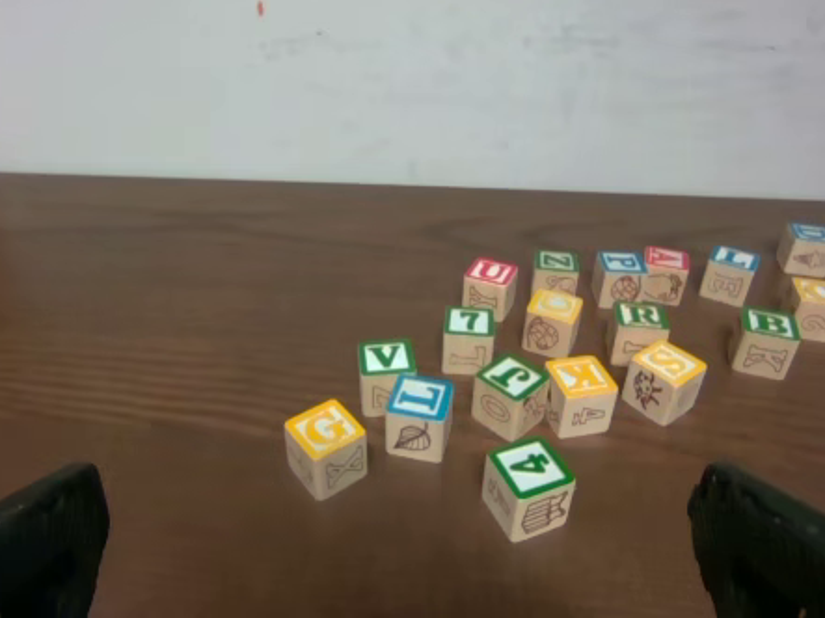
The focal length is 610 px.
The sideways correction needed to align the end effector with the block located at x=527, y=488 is 5.9 cm to the right.
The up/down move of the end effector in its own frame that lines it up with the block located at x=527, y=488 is 12.2 cm down.
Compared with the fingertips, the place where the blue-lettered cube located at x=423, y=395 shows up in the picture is higher.
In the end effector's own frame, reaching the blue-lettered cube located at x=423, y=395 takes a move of 1.6 cm to the right, 11.6 cm down and 18.3 cm forward.
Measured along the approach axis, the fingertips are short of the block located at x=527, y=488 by 12.5 cm.
